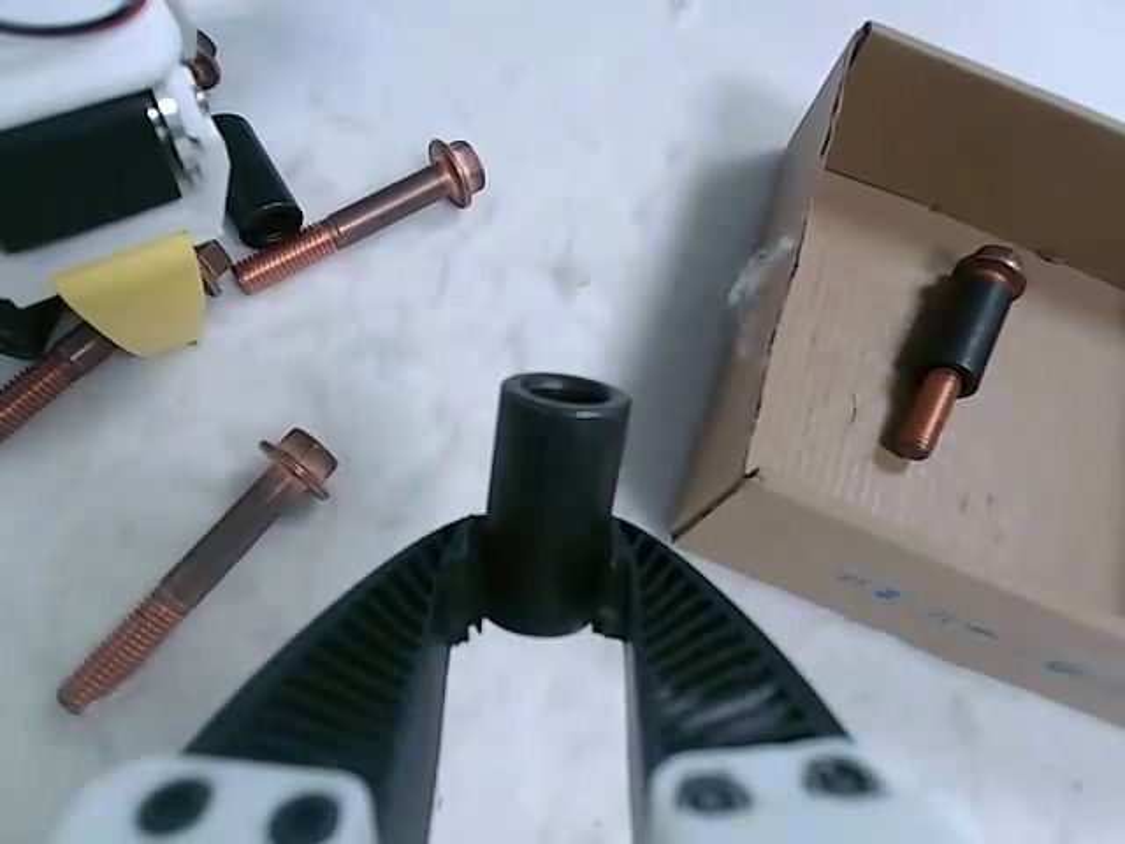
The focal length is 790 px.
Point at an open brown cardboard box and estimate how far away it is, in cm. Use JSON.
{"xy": [914, 561], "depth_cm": 16.3}
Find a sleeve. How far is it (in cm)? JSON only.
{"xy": [958, 343], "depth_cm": 22.4}
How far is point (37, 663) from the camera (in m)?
0.17
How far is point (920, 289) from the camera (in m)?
0.25
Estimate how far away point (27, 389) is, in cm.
18.5
